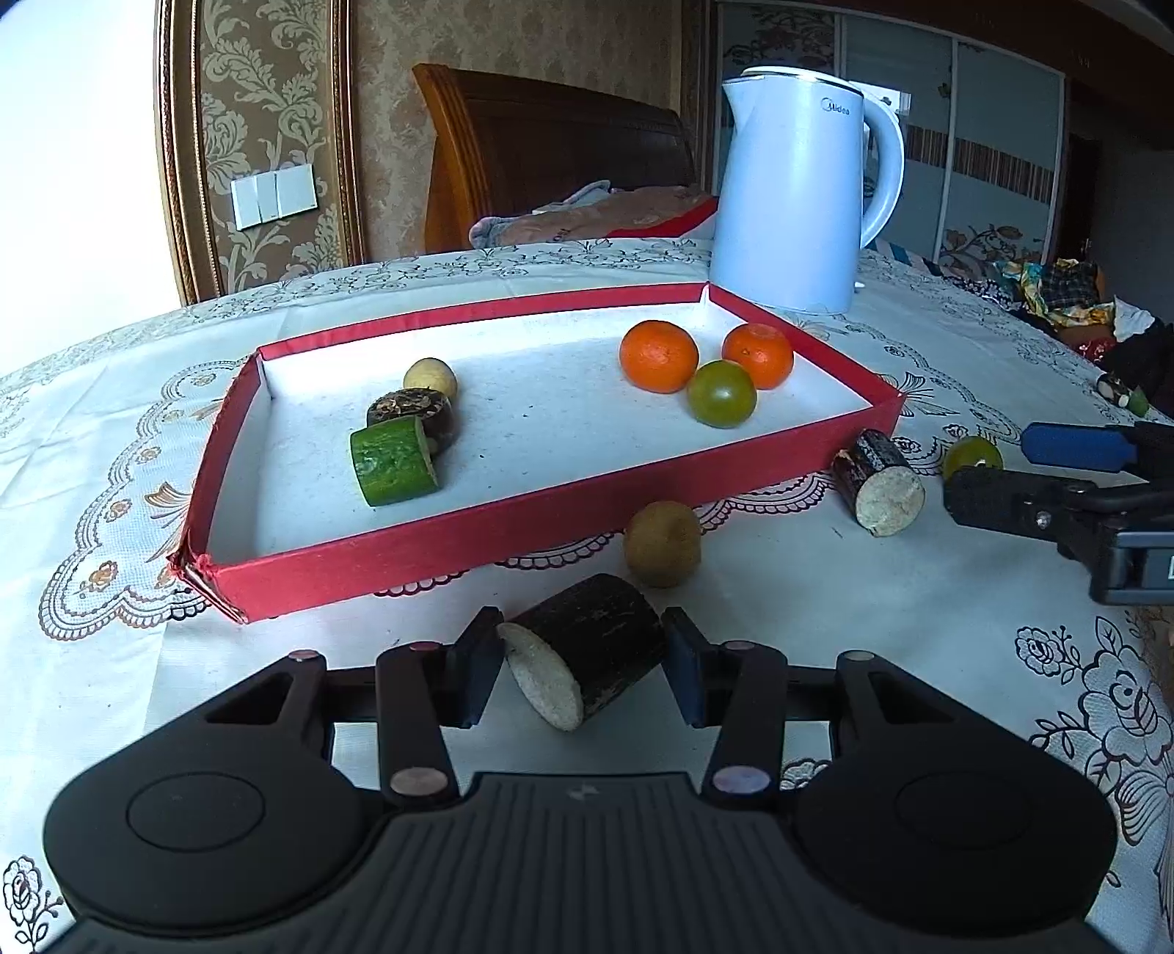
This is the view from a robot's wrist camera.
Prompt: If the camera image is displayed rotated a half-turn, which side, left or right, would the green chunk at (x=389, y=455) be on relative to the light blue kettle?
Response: right

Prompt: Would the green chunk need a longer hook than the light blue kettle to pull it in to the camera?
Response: no

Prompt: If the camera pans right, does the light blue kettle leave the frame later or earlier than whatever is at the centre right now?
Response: later

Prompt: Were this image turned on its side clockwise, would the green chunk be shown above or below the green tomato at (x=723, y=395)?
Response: above

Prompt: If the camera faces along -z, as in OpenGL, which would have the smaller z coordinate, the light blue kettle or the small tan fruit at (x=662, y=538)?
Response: the light blue kettle

